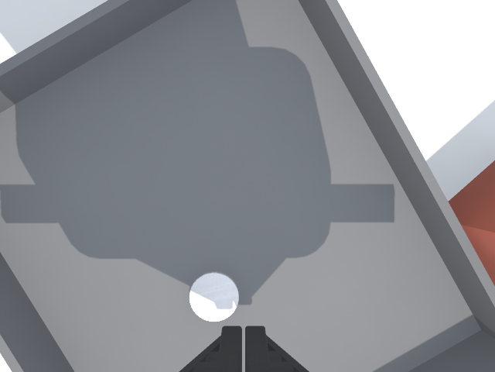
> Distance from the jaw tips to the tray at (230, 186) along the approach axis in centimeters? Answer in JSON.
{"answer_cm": 2.3}
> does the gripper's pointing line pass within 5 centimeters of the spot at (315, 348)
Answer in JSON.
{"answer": true}
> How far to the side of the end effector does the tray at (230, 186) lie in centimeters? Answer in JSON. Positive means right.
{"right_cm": -0.5}
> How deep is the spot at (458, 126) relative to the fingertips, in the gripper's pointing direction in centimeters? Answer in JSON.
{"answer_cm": 2.6}
